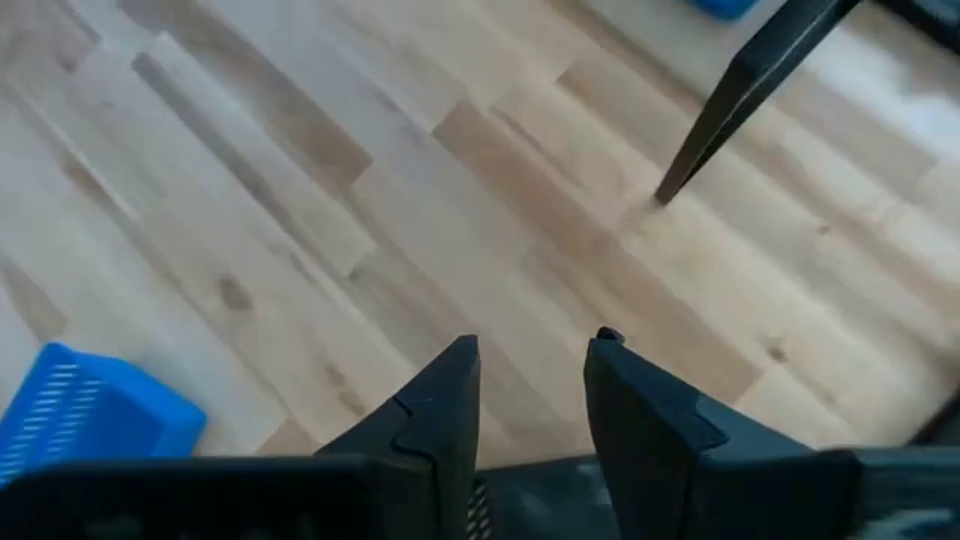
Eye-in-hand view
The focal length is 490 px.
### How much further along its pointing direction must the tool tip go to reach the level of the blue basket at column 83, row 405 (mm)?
About 215 millimeters.

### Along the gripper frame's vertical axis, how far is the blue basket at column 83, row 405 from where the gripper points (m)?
Down 0.172 meters.

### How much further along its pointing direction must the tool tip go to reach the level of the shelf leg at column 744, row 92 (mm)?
About 95 millimeters.

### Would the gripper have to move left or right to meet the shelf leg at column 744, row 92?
Right.

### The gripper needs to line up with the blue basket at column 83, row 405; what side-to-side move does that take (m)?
Left 0.326 meters.

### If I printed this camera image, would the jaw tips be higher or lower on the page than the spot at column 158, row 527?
Higher.

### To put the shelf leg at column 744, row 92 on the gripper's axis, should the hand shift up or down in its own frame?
Up.

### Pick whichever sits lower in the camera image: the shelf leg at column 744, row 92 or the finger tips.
The finger tips.

